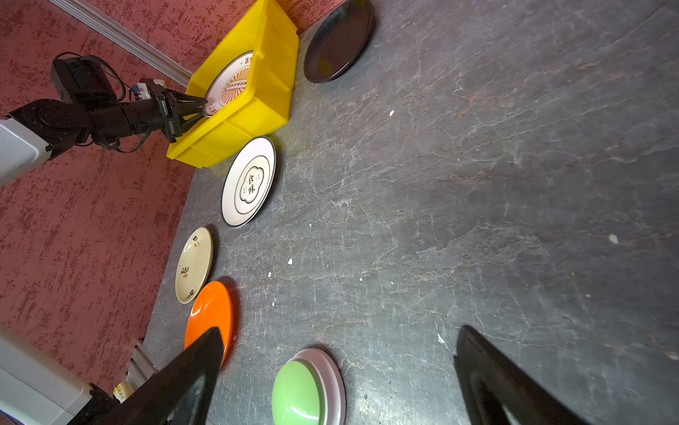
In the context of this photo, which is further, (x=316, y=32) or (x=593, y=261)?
(x=316, y=32)

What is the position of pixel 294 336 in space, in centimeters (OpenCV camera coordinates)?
(-5.4, 15.8, 31.0)

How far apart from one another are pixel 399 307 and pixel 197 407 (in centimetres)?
19.3

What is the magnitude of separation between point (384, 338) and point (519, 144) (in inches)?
8.34

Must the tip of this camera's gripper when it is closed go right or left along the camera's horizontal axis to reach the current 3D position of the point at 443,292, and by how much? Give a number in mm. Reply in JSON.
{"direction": "right", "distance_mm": 100}

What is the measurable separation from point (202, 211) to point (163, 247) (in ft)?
0.72

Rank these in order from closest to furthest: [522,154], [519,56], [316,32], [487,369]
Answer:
[487,369], [522,154], [519,56], [316,32]

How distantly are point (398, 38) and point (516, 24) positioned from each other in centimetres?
14.8

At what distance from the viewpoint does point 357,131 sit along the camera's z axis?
13.55 inches

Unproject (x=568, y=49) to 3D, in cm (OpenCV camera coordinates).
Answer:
(20.5, -12.9, 20.9)

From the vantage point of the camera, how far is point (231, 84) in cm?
57.9

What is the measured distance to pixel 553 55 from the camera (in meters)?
0.21

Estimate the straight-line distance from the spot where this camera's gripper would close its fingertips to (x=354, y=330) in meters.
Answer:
0.18

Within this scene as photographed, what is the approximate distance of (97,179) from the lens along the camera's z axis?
1.975 ft

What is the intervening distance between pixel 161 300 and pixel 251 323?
40.8cm

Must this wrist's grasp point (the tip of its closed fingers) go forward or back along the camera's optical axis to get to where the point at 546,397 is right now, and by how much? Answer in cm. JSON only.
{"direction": "back", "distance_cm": 3.2}

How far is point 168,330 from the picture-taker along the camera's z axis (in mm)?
539

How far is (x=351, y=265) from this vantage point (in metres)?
0.29

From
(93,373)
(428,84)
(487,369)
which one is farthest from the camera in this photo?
(93,373)

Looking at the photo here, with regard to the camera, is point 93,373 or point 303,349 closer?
point 303,349

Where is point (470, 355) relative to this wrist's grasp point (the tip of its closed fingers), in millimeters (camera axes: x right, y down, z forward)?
(46, -4, -15)

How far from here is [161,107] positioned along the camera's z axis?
0.47 m

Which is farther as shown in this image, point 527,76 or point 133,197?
point 133,197

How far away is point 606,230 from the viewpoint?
0.17 metres

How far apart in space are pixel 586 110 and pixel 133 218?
0.89 m

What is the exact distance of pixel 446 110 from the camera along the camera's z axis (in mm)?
266

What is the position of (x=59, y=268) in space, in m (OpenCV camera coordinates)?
(-0.632, 0.134, 0.544)
